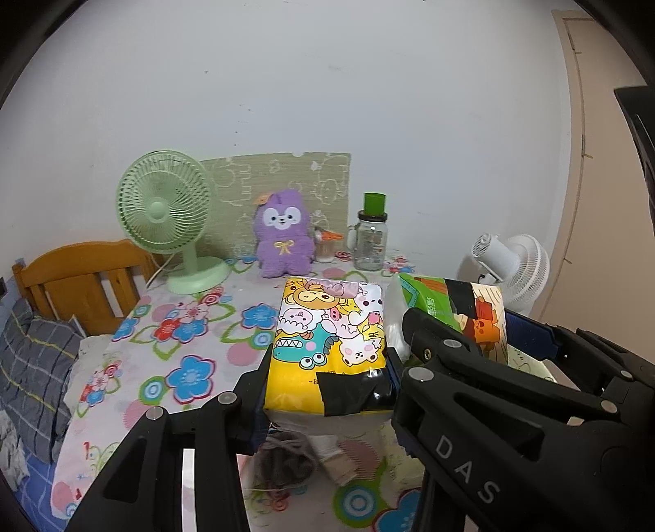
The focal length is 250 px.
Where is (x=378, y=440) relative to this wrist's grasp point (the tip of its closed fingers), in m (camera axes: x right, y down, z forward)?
(0.056, 0.146, 0.123)

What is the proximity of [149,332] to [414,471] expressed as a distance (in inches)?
19.25

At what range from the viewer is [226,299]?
505mm

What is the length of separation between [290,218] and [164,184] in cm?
30.7

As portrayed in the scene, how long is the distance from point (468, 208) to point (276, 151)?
2.112 feet

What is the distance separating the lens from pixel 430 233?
76.8 centimetres

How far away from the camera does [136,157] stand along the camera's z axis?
1.574 feet

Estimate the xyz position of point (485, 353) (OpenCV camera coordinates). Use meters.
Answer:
(0.083, 0.036, 0.112)

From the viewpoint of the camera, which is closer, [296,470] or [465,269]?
[296,470]

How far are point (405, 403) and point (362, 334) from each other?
0.046 meters

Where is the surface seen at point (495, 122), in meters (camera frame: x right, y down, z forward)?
(0.574, -0.565, 0.593)

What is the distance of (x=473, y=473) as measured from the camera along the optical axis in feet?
0.120

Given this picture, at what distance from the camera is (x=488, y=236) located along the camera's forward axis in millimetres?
666

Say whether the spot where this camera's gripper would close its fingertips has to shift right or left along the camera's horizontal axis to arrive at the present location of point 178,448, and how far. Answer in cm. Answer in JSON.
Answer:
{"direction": "left", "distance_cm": 5.0}

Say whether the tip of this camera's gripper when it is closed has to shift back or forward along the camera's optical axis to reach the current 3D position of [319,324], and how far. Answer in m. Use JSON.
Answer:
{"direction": "back", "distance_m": 0.019}

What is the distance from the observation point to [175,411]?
0.868 ft

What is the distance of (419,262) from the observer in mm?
815

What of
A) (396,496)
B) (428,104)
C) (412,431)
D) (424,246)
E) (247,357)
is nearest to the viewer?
(412,431)

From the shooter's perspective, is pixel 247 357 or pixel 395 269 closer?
pixel 247 357

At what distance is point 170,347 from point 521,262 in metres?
0.953

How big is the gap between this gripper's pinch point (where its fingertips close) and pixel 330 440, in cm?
17.6

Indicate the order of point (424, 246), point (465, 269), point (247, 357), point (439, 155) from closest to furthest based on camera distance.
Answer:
point (247, 357) < point (439, 155) < point (424, 246) < point (465, 269)

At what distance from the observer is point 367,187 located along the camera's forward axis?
2.191 ft

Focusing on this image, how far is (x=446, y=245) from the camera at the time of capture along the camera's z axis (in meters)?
0.803

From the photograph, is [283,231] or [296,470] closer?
[296,470]

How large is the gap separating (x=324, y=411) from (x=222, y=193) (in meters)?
0.663

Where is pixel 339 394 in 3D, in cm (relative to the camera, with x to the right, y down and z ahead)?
(0.3, 4.0, 8.7)
